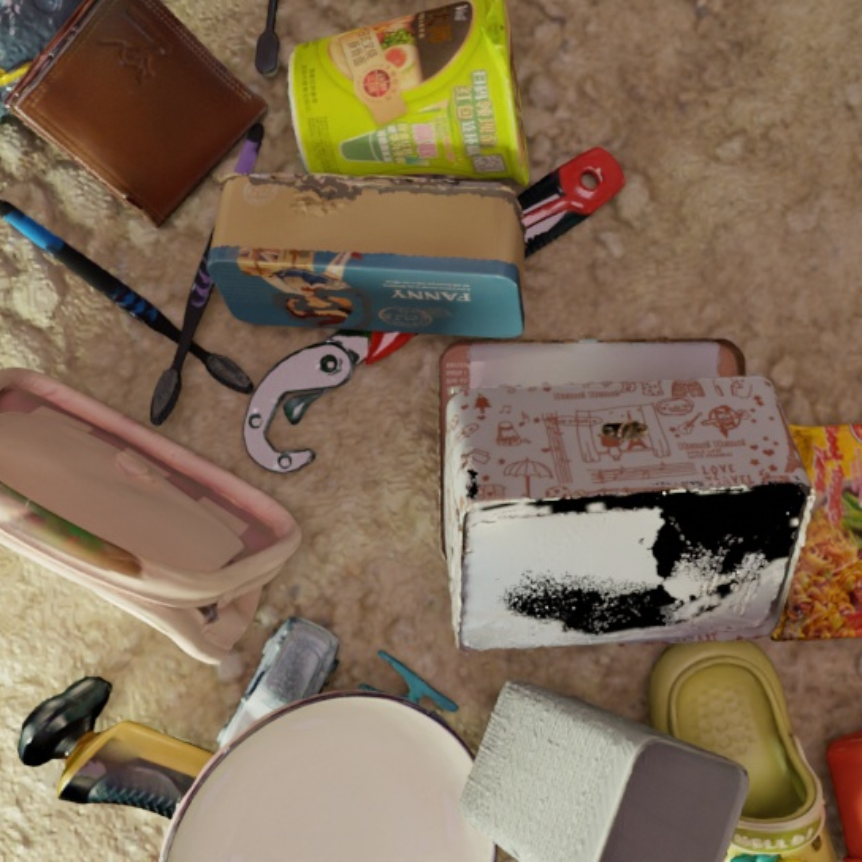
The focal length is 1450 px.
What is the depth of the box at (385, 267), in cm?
79.6
